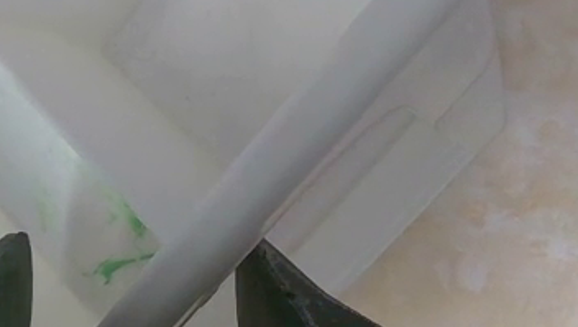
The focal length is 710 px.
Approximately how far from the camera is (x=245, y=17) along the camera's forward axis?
22.1 cm

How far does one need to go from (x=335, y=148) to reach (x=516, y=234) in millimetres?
238

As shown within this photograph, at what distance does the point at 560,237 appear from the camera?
33.9 centimetres

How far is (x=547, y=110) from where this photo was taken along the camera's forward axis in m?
0.341

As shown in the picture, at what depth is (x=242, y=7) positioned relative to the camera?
221mm

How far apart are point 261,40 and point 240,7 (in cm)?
1.3

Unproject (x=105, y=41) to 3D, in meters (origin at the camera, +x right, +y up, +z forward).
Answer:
(-0.061, 0.040, 0.228)

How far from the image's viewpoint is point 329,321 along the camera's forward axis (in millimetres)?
99

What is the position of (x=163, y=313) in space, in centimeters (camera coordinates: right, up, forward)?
(-2.2, -2.6, 12.5)

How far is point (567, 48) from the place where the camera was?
339mm

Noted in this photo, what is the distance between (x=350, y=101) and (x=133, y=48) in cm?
12.4

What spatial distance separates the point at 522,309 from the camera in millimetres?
342

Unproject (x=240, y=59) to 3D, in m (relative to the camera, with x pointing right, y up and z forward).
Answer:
(-0.016, 0.032, 0.221)

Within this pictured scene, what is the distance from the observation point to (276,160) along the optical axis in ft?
0.405

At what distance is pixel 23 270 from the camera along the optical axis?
0.122m

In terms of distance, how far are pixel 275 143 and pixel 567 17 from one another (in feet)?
0.839

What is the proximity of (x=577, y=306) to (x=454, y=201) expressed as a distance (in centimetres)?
6.7
